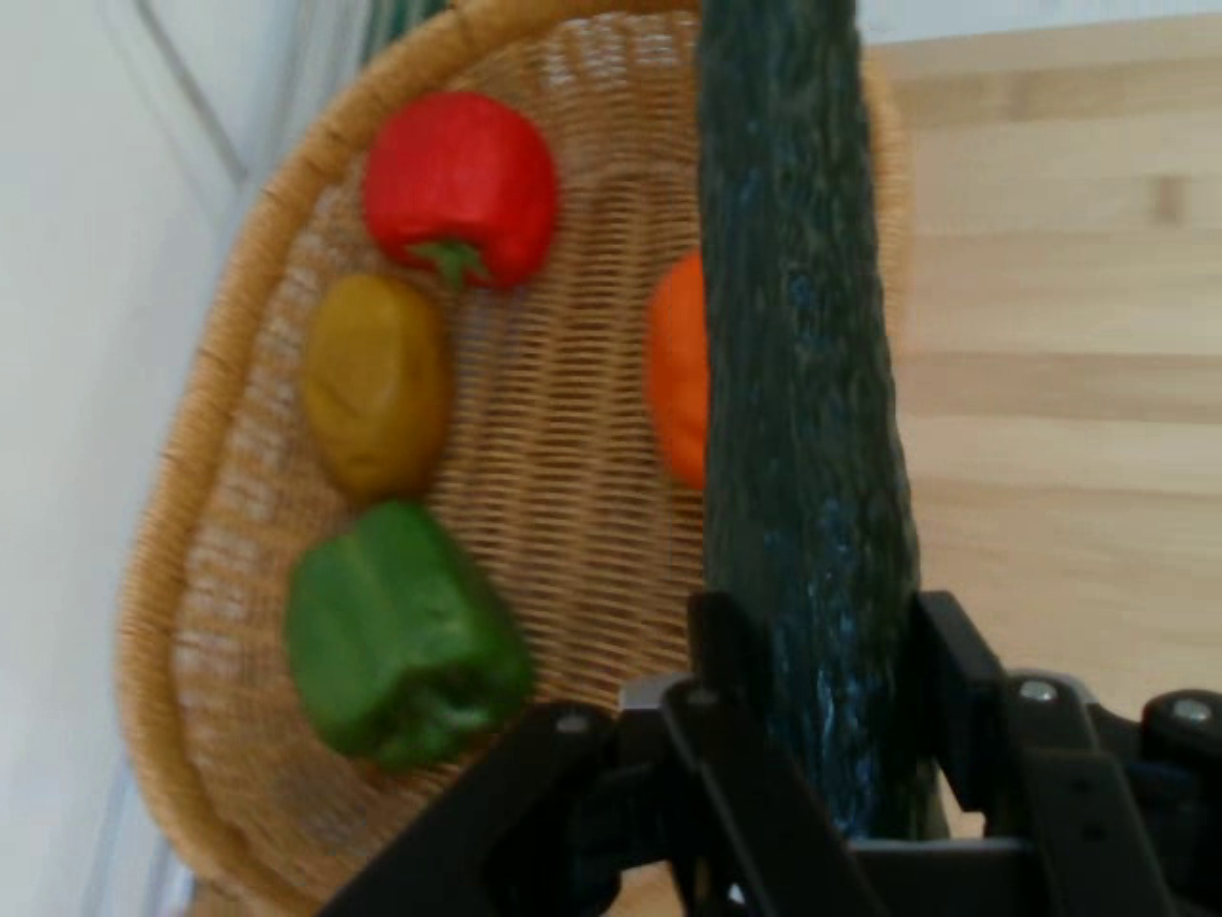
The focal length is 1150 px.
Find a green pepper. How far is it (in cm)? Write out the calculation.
Pixel: (409, 658)
Edges: (326, 541), (463, 746)
Span in the image = √((463 − 326)² + (746 − 541)²) = 247 px
Actual span ≈ 8.4 cm
Depth = focal length × actual span ÷ span in the image = 1150 × 8.4 ÷ 247 = 39.1 cm
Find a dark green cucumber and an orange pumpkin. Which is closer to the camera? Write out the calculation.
Dark green cucumber: at (808, 514), depth ≈ 16.8 cm
Orange pumpkin: at (676, 348), depth ≈ 35.3 cm
Compare the depths: 16.8 < 35.3
Closer: dark green cucumber
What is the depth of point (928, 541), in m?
0.381
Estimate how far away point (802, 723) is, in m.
0.160
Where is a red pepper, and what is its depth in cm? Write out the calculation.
Pixel: (461, 172)
Edges: (365, 190), (556, 190)
Span in the image = 556 − 365 = 191 px
Actual span ≈ 7.4 cm
Depth = focal length × actual span ÷ span in the image = 1150 × 7.4 ÷ 191 = 44.6 cm
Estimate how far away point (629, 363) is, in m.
0.448
